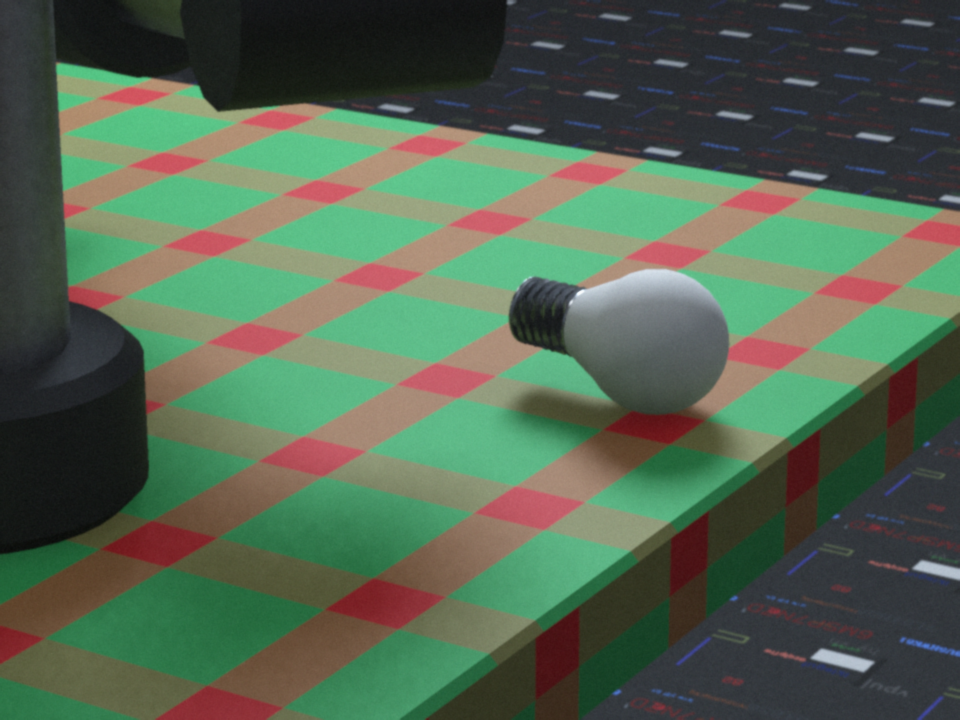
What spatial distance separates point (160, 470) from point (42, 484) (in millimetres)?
52

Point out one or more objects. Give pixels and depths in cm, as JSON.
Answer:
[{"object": "bulb", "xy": [630, 335], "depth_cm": 65.7}]

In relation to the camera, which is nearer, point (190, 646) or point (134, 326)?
point (190, 646)

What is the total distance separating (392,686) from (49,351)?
0.117 metres

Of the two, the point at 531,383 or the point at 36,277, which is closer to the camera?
the point at 36,277

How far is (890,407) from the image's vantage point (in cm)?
70.8

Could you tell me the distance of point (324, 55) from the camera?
64.0cm

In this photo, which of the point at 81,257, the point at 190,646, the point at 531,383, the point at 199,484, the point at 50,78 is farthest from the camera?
the point at 81,257

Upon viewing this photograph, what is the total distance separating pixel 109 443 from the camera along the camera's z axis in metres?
0.606

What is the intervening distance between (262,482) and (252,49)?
95 mm

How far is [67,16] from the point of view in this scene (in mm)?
700

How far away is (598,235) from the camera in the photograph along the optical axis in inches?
31.64

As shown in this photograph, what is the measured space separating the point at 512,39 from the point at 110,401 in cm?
354.0

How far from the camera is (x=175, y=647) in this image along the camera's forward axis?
56.0 cm

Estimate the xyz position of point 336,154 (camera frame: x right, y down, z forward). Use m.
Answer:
(-0.044, -0.063, 0.880)

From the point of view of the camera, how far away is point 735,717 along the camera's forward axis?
7.064 ft

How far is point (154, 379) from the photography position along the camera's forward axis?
2.289ft

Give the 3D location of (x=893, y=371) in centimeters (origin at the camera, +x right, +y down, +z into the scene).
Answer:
(10.1, 0.3, 70.7)
